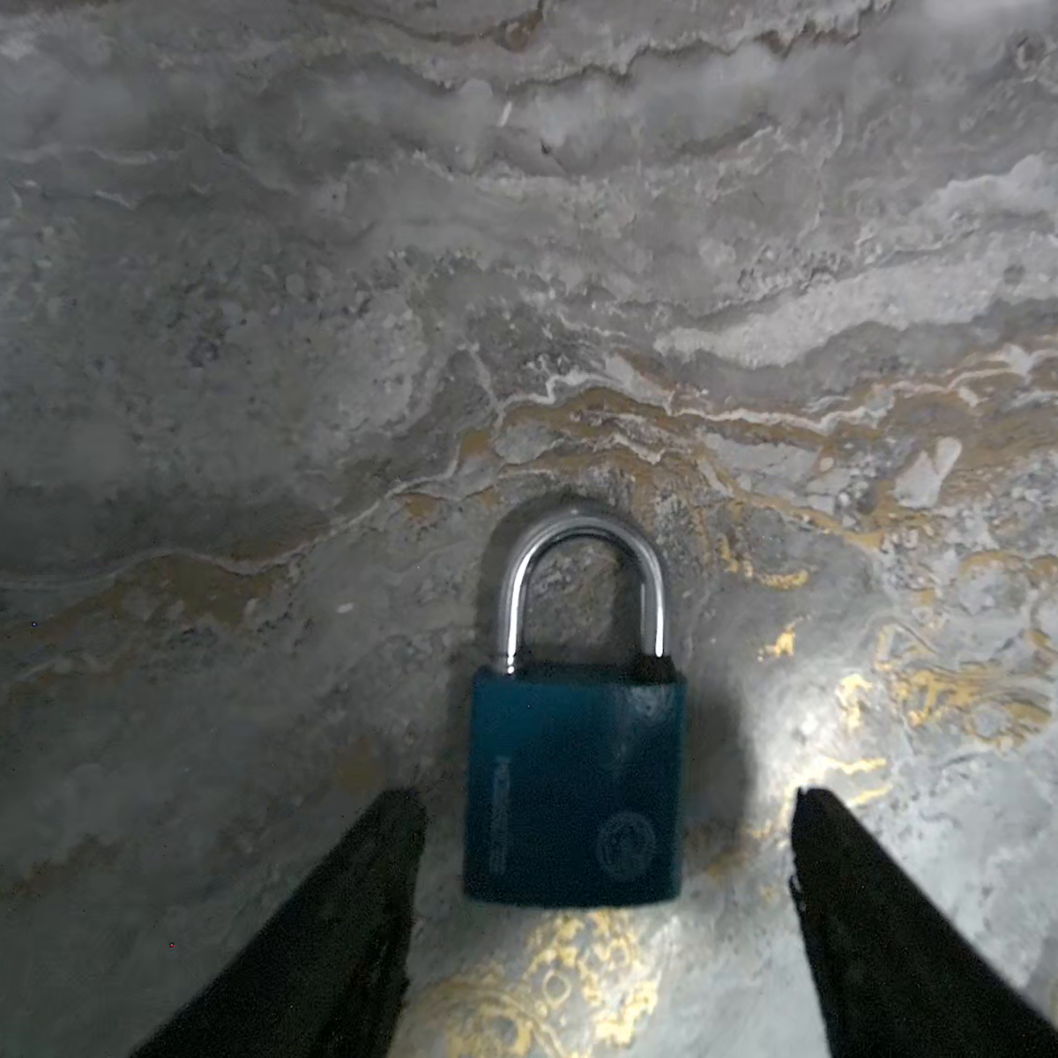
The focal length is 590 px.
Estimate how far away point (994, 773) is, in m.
0.114
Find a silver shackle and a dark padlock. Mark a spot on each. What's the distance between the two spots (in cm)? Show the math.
Silver shackle: pixel (582, 519), depth ≈ 11.1 cm
Dark padlock: pixel (576, 758), depth ≈ 9.8 cm
Difference in the image plane ≈ 3.7 cm
Depth difference = 11.1 - 9.8 = 1.3 cm
Straight-line distance = √(difference in the image plane² + depth difference²) = √(3.7² + 1.3²) = 3.9 cm
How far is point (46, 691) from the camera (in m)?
0.109
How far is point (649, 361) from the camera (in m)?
0.116
